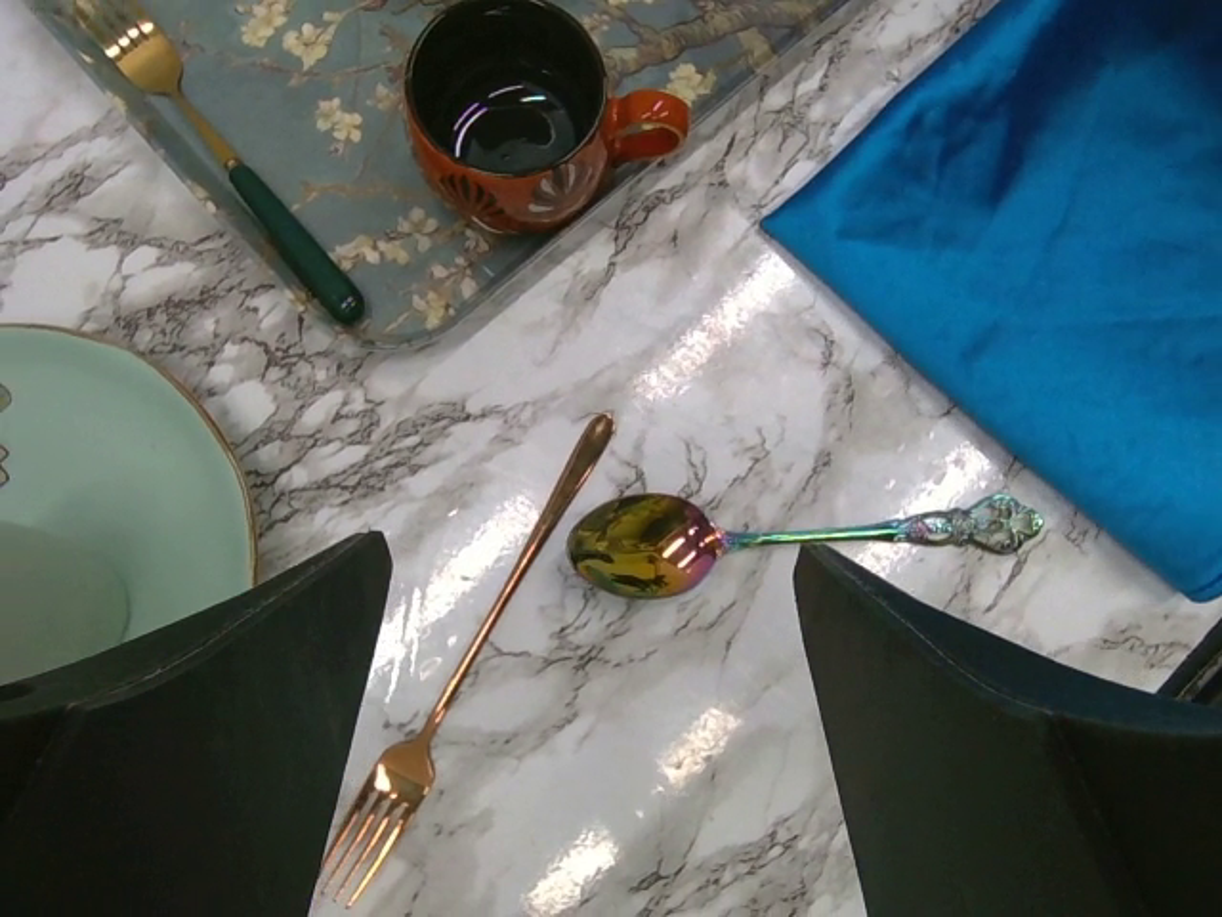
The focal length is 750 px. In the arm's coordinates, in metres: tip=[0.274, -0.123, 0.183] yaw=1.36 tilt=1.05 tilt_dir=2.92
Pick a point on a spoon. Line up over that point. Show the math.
Spoon: at (646, 545)
Going straight down, the gripper lands at: (590, 579)
Gap right in the picture ≈ 0.021 m
Gap up in the picture ≈ 0.012 m
Picture right, in the arm's axes = (cos(yaw), sin(yaw)) = (cos(1.36), sin(1.36)) = (0.209, 0.978)
Picture up, in the arm's axes = (-sin(yaw), cos(yaw)) = (-0.978, 0.209)
Move = gap right × picture right + gap up × picture up = 0.021 × (0.209, 0.978) + 0.012 × (-0.978, 0.209) = (-0.007, 0.023) m
Goal = tip + move = (0.274, -0.123) + (-0.007, 0.023) = (0.267, -0.100) m
Length of the move = √((-0.007)² + 0.023²) = 0.024 m
Lined up already (within 0.02 m)? 0.024 ≥ 0.02, so no
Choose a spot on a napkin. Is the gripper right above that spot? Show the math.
Napkin: at (1020, 220)
Going straight down, the gripper lands at: (590, 579)
Gap right in the picture ≈ 0.195 m
Gap up in the picture ≈ 0.160 m
Picture right, in the arm's axes = (cos(yaw), sin(yaw)) = (cos(1.36), sin(1.36)) = (0.209, 0.978)
Picture up, in the arm's axes = (-sin(yaw), cos(yaw)) = (-0.978, 0.209)
Move = gap right × picture right + gap up × picture up = 0.195 × (0.209, 0.978) + 0.160 × (-0.978, 0.209) = (-0.116, 0.224) m
Goal = tip + move = (0.274, -0.123) + (-0.116, 0.224) = (0.158, 0.101) m
Length of the move = √((-0.116)² + 0.224²) = 0.252 m
Lined up (within 0.02 m)? 0.252 ≥ 0.02, so no
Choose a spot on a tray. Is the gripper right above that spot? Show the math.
Tray: at (298, 77)
Going straight down, the gripper lands at: (590, 579)
Gap right in the picture ≈ -0.131 m
Gap up in the picture ≈ 0.220 m
Picture right, in the arm's axes = (cos(yaw), sin(yaw)) = (cos(1.36), sin(1.36)) = (0.209, 0.978)
Picture up, in the arm's axes = (-sin(yaw), cos(yaw)) = (-0.978, 0.209)
Move = gap right × picture right + gap up × picture up = -0.131 × (0.209, 0.978) + 0.220 × (-0.978, 0.209) = (-0.243, -0.082) m
Goal = tip + move = (0.274, -0.123) + (-0.243, -0.082) = (0.031, -0.205) m
Length of the move = √((-0.243)² + (-0.082)²) = 0.256 m
Lined up (within 0.02 m)? 0.256 ≥ 0.02, so no
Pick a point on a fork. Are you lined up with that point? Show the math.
Fork: at (329, 281)
Going straight down, the gripper lands at: (590, 579)
Gap right in the picture ≈ -0.109 m
Gap up in the picture ≈ 0.121 m
Picture right, in the arm's axes = (cos(yaw), sin(yaw)) = (cos(1.36), sin(1.36)) = (0.209, 0.978)
Picture up, in the arm's axes = (-sin(yaw), cos(yaw)) = (-0.978, 0.209)
Move = gap right × picture right + gap up × picture up = -0.109 × (0.209, 0.978) + 0.121 × (-0.978, 0.209) = (-0.141, -0.081) m
Goal = tip + move = (0.274, -0.123) + (-0.141, -0.081) = (0.133, -0.204) m
Length of the move = √((-0.141)² + (-0.081)²) = 0.163 m
Lined up (within 0.02 m)? 0.163 ≥ 0.02, so no
